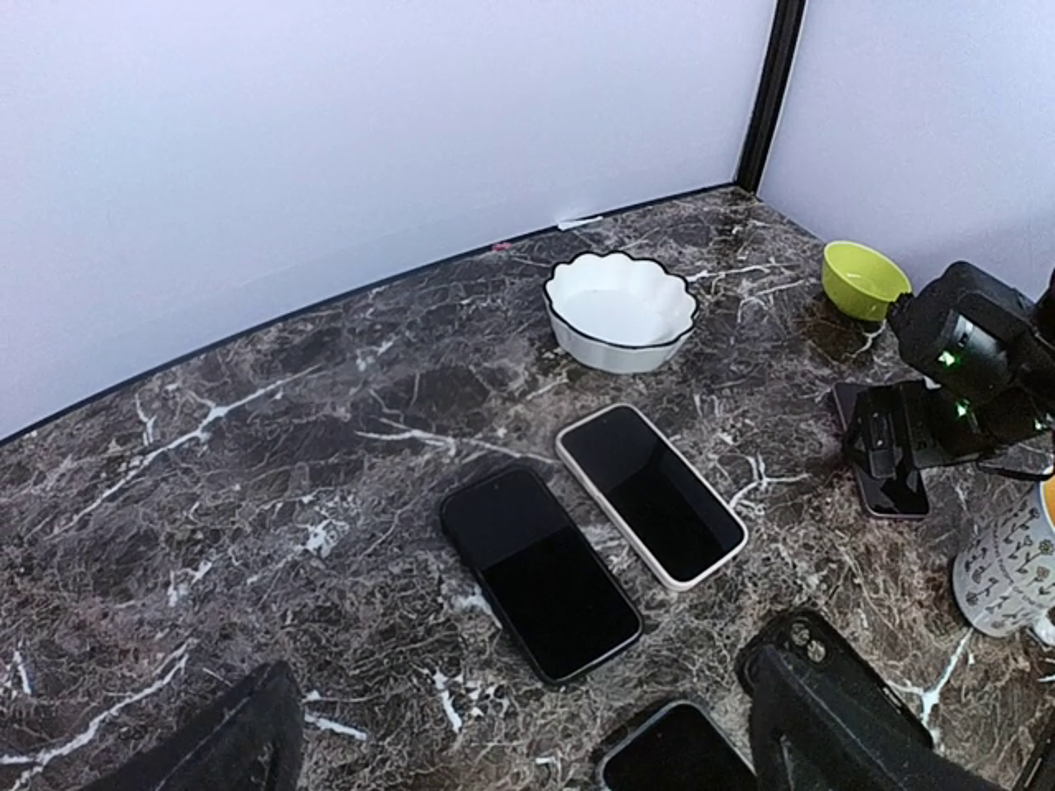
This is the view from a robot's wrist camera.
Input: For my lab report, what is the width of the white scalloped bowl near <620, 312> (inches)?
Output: I'd put it at 5.2 in.
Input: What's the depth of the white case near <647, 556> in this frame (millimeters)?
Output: Looks like 359 mm.
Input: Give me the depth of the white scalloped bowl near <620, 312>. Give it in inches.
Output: About 20.6 in from the camera.
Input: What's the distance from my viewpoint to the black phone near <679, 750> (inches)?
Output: Estimated at 10.6 in.
